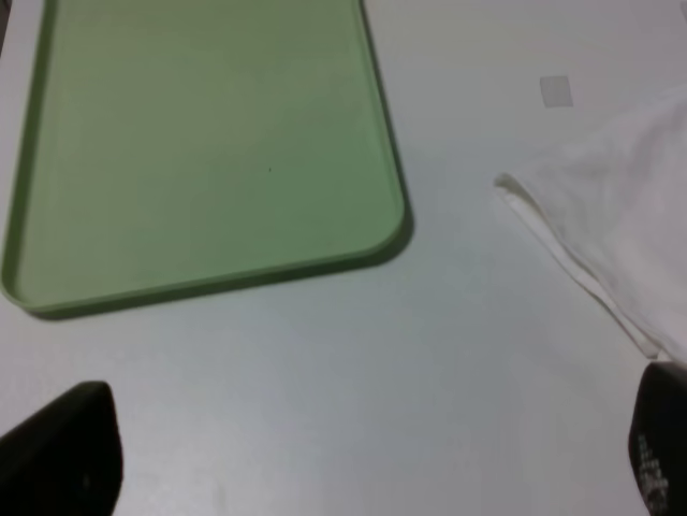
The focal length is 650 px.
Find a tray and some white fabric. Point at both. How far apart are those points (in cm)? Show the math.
Tray: pixel (208, 151), depth ≈ 45.8 cm
White fabric: pixel (602, 199), depth ≈ 38.9 cm
Difference in the image plane ≈ 25.2 cm
Depth difference = 45.8 − 38.9 = 6.9 cm
Straight-line distance = √(difference in the image plane² + depth difference²) = √(25.2² + 6.9²) = 26.1 cm
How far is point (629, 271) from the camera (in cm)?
37.3
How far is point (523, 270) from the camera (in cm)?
38.2
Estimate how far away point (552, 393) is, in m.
0.350
